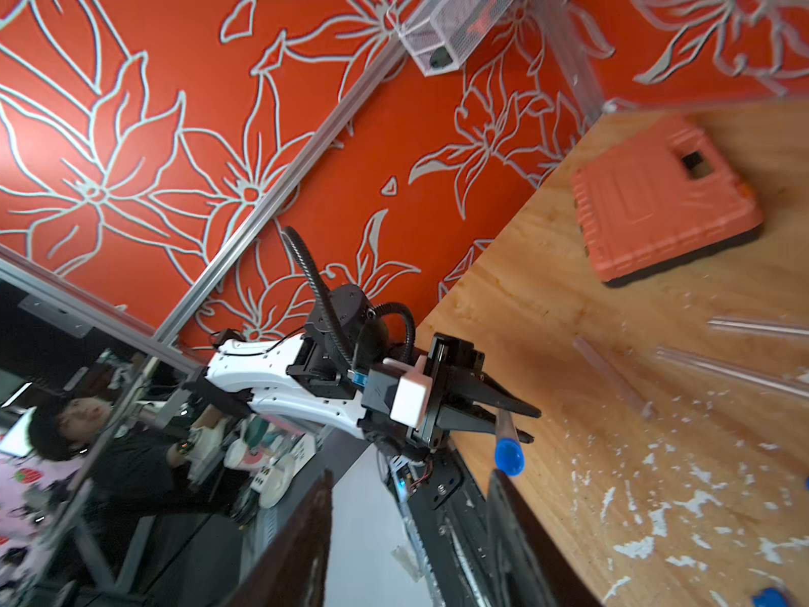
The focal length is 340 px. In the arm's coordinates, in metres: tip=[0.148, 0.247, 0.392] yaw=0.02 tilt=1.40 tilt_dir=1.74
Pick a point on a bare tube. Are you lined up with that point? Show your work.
Bare tube: pixel (794, 388)
Spot straight below the gripper: below the picture
Error right in the picture: about 0.168 m
Error up in the picture: about 0.165 m
Picture right, in the arm's axes = (cos(yaw), sin(yaw)) = (cos(0.02), sin(0.02)) = (1.000, 0.020)
Picture up, in the arm's axes = (-sin(yaw), cos(yaw)) = (-0.020, 1.000)
Move = error right * picture right + error up * picture up = 0.168 * (1.000, 0.020) + 0.165 * (-0.020, 1.000) = (0.165, 0.168) m
Goal = tip + move = (0.148, 0.247) + (0.165, 0.168) = (0.313, 0.415) m
Distance to move = sqrt(0.165^2 + 0.168^2) = 0.235 m
Lined up (within 0.02 m)? 0.235 >= 0.02, so no
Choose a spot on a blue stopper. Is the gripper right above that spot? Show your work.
Blue stopper: pixel (514, 460)
Spot straight below the gripper: below the picture
Error right in the picture: about -0.012 m
Error up in the picture: about 0.049 m
Picture right, in the arm's axes = (cos(yaw), sin(yaw)) = (cos(0.02), sin(0.02)) = (1.000, 0.020)
Picture up, in the arm's axes = (-sin(yaw), cos(yaw)) = (-0.020, 1.000)
Move = error right * picture right + error up * picture up = -0.012 * (1.000, 0.020) + 0.049 * (-0.020, 1.000) = (-0.013, 0.049) m
Goal = tip + move = (0.148, 0.247) + (-0.013, 0.049) = (0.135, 0.296) m
Distance to move = sqrt((-0.013)^2 + 0.049^2) = 0.051 m
Lined up (within 0.02 m)? 0.051 >= 0.02, so no
